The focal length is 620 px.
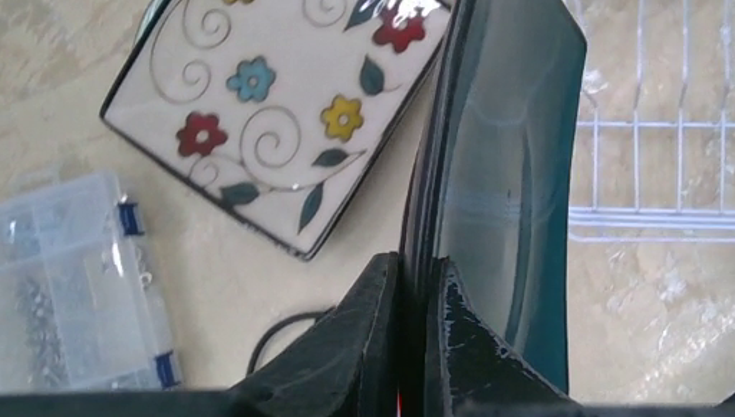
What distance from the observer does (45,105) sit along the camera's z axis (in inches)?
22.08

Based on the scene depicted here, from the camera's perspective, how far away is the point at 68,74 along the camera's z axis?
556 mm

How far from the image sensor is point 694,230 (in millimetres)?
438

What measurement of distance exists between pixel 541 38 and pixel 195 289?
412 mm

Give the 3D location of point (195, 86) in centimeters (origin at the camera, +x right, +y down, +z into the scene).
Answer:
(-13.1, -9.5, 49.6)

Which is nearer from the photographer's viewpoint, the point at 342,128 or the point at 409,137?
the point at 342,128

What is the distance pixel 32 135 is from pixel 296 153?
25.0 cm

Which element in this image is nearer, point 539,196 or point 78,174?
point 539,196

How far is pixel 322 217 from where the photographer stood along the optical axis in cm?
45.4

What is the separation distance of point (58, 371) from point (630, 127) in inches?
18.52

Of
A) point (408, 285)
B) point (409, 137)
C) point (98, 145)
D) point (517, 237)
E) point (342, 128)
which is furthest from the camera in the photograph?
point (98, 145)

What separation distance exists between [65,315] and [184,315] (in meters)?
0.08

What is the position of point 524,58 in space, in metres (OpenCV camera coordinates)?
(0.045, -0.043, 0.170)

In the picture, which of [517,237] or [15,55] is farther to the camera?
[15,55]

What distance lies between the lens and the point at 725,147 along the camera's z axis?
0.43 m

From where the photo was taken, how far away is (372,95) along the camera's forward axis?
45.1 cm

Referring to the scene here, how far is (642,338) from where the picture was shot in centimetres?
44.6

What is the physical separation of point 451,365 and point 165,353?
1.502 feet

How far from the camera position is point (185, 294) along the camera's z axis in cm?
53.0

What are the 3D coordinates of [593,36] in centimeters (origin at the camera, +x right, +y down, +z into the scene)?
(17.5, -13.2, 45.2)

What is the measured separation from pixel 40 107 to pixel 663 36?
51.8cm

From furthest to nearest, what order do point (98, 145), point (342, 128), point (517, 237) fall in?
1. point (98, 145)
2. point (342, 128)
3. point (517, 237)

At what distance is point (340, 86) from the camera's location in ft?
1.52
